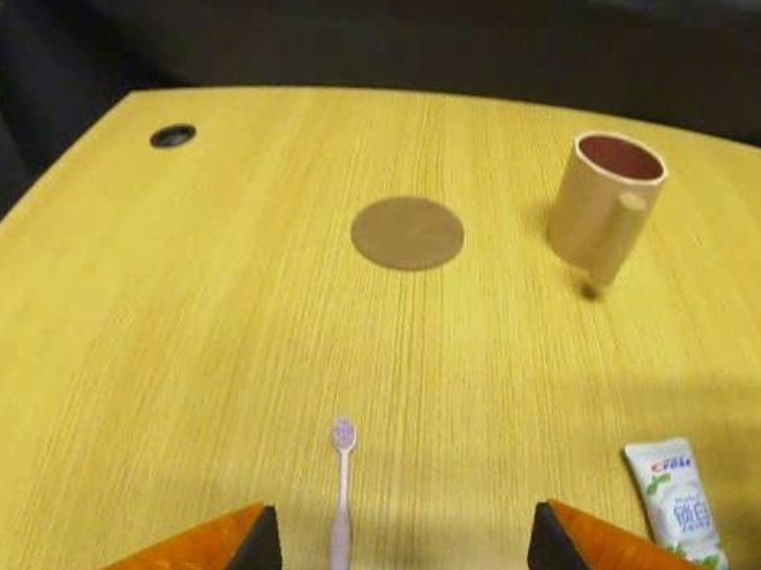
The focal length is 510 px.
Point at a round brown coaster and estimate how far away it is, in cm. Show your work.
Position in the image: (408, 229)
Endpoints: (352, 233), (462, 233)
Size in the image = 462 - 352 = 110 px
True size ~ 8.2 cm
Depth = focal length * true size / size in the image = 510 * 8.2 / 110 = 38.0 cm
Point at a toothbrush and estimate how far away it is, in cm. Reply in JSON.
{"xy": [344, 426], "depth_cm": 25.8}
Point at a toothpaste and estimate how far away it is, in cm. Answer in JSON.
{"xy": [659, 459], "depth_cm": 24.5}
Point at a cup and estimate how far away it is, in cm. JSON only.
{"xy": [588, 232], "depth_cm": 33.5}
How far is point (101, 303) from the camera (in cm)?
30.9
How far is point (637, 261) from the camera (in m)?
0.373
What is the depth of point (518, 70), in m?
0.527
